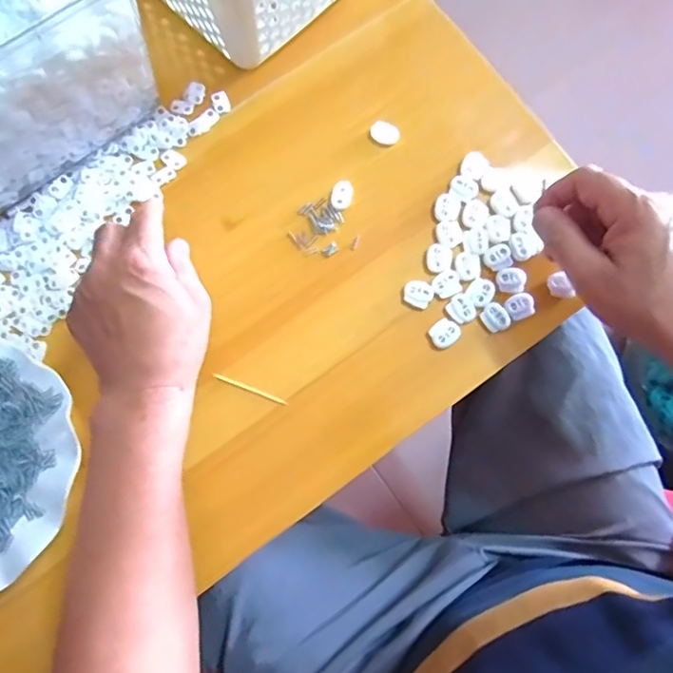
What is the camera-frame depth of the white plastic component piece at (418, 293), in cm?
41.1
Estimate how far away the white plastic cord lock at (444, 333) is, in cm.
40.2
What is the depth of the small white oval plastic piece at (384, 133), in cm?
43.7
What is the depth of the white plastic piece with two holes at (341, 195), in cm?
42.6
